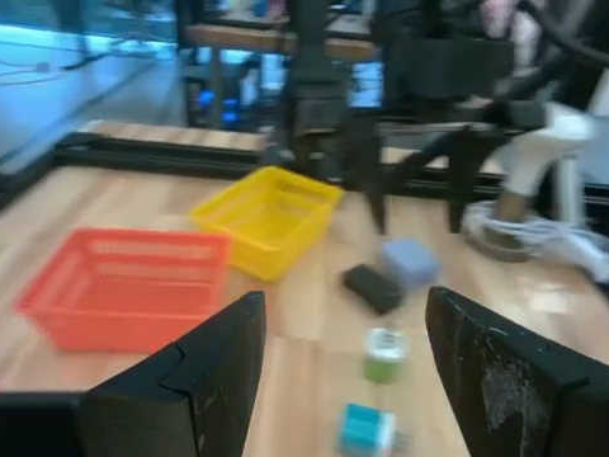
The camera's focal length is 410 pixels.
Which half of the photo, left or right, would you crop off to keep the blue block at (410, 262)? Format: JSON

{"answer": "left"}

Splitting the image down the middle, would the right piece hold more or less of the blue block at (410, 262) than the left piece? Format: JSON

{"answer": "more"}

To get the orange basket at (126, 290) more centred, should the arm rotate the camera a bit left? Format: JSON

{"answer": "yes"}

